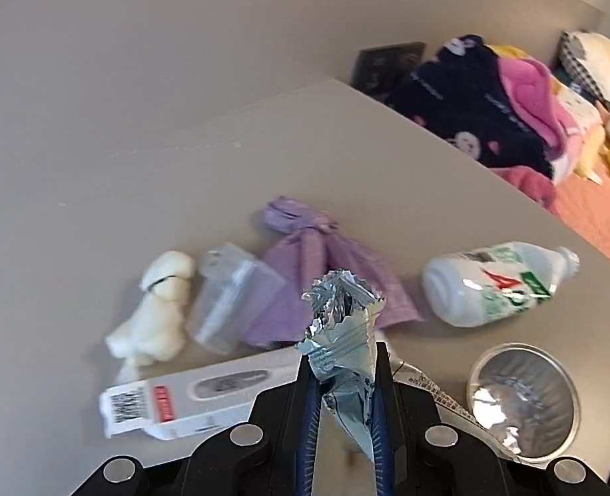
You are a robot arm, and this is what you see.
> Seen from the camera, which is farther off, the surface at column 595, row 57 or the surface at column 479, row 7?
the surface at column 595, row 57
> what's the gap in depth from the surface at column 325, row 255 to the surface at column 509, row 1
Looks like 19.3 inches.
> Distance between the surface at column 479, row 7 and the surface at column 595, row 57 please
Estimated: 43.6 inches.
